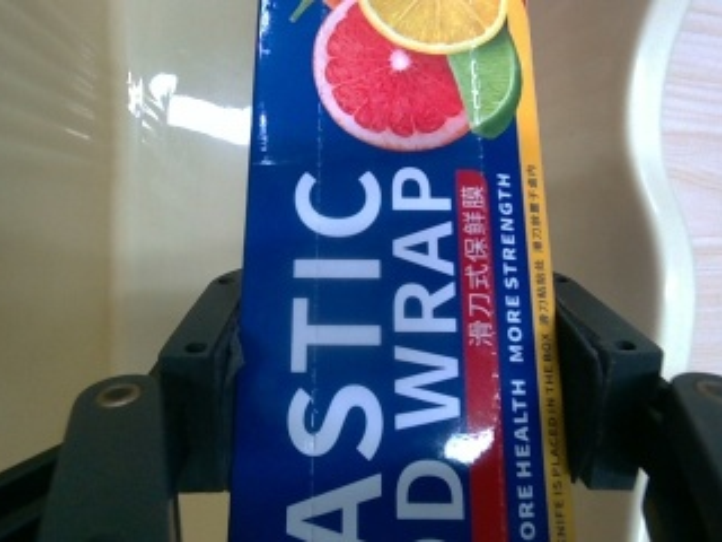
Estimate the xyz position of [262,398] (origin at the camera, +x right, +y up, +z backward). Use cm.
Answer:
(-1.6, -2.1, -7.9)

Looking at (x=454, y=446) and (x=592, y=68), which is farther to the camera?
(x=592, y=68)

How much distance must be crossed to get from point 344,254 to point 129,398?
0.040 m

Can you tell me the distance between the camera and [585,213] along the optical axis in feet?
0.406

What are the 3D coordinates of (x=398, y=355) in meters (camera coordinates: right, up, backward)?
(0.006, -0.014, -0.081)

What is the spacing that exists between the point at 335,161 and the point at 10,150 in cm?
9.8

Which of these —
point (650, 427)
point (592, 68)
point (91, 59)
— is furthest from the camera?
point (91, 59)

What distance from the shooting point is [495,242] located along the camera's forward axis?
0.281 feet

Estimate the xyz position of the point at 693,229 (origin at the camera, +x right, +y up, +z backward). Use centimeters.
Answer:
(19.4, 2.4, -29.2)

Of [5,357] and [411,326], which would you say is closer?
[411,326]

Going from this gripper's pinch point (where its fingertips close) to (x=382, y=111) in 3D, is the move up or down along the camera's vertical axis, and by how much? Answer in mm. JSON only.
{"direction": "up", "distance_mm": 37}

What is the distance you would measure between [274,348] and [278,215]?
0.90 inches

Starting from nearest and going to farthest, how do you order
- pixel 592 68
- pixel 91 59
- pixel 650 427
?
pixel 650 427
pixel 592 68
pixel 91 59

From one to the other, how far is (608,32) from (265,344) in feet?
0.360

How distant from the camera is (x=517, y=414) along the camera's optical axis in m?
0.080

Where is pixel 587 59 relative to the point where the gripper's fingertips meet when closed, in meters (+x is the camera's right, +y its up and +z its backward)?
(0.052, 0.061, -0.012)

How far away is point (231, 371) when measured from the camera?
0.253 ft

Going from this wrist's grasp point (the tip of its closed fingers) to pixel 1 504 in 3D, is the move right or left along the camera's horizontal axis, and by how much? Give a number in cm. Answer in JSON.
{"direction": "left", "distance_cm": 5.1}

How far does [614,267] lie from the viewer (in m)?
0.114

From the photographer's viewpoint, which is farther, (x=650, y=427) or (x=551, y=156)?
(x=551, y=156)

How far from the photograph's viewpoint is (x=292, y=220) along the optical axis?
0.279ft

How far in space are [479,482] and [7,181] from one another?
5.29 inches

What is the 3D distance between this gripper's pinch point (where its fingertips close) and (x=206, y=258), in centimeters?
13.7

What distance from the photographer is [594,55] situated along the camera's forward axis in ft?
0.405

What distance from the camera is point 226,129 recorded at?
0.722 feet

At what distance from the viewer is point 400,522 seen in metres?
0.075

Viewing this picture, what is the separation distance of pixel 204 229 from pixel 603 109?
168 millimetres
